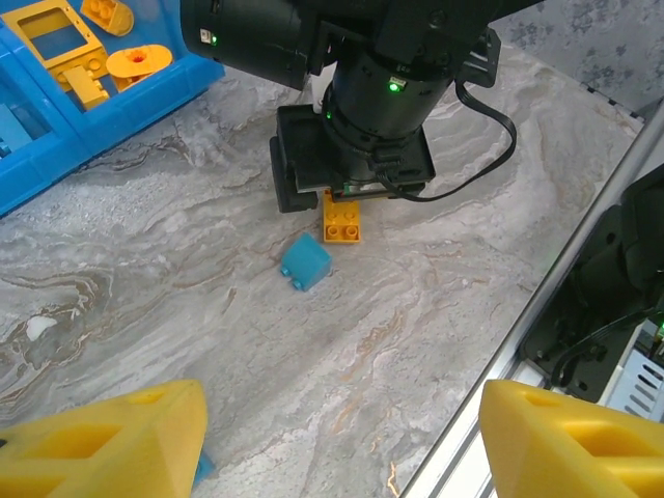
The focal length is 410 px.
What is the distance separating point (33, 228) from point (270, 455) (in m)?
0.282

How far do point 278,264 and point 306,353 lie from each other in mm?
82

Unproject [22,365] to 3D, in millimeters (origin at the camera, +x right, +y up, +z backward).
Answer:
(-239, -88, -306)

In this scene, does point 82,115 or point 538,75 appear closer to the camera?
point 82,115

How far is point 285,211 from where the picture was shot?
0.987 feet

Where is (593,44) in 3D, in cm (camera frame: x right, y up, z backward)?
(33.1, 26.5, -51.9)

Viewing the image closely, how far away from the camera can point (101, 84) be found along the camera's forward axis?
1.284 ft

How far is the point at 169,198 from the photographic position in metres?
0.378

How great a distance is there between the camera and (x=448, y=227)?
0.388 meters

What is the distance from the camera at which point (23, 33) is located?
0.411m

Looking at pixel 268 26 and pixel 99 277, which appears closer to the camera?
pixel 268 26

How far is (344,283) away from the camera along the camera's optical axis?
0.355 meters

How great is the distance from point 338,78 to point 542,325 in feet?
0.878

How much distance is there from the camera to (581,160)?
43.9 cm

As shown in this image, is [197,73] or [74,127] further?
[197,73]

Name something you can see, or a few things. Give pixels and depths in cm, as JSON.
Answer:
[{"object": "small light blue brick", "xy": [306, 260], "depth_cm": 33.3}, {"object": "orange brick", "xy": [341, 218], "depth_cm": 36.1}]

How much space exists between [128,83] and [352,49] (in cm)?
30.5

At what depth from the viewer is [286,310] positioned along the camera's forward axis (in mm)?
340
